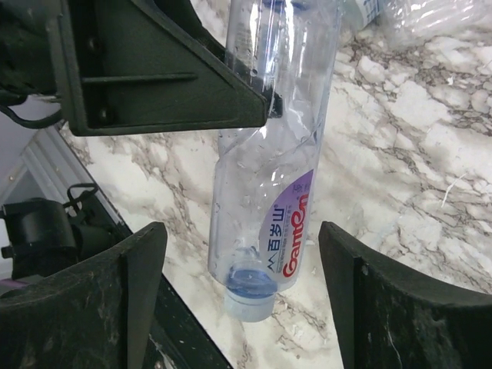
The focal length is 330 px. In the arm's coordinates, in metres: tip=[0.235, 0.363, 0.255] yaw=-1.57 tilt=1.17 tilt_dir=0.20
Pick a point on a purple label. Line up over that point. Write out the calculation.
Purple label: pixel (281, 236)
Where the gripper would land: (261, 233)
Offset right in the picture ≈ 0.008 m
Offset up in the picture ≈ -0.002 m
Picture right, in the arm's axes = (cos(yaw), sin(yaw)) = (cos(-1.57), sin(-1.57)) = (0.001, -1.000)
Picture up, in the arm's axes = (-sin(yaw), cos(yaw)) = (1.000, 0.001)
Move = offset right · picture right + offset up · picture up = 0.008 · (0.001, -1.000) + (-0.002) · (1.000, 0.001) = (-0.002, -0.008) m
New position = tip + move = (0.235, 0.363) + (-0.002, -0.008) = (0.233, 0.355) m
Distance to move = √((-0.002)² + (-0.008)²) = 0.008 m
Already lined up (within 0.02 m)? 0.008 < 0.02, so yes
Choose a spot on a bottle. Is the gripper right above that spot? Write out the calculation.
Bottle: pixel (281, 34)
Where the gripper would land: (261, 233)
Offset right in the picture ≈ 0.026 m
Offset up in the picture ≈ 0.082 m
Picture right, in the arm's axes = (cos(yaw), sin(yaw)) = (cos(-1.57), sin(-1.57)) = (0.001, -1.000)
Picture up, in the arm's axes = (-sin(yaw), cos(yaw)) = (1.000, 0.001)
Move = offset right · picture right + offset up · picture up = 0.026 · (0.001, -1.000) + 0.082 · (1.000, 0.001) = (0.082, -0.026) m
New position = tip + move = (0.235, 0.363) + (0.082, -0.026) = (0.317, 0.337) m
Distance to move = √(0.082² + (-0.026)²) = 0.086 m
Lined up (within 0.02 m)? 0.086 ≥ 0.02, so no
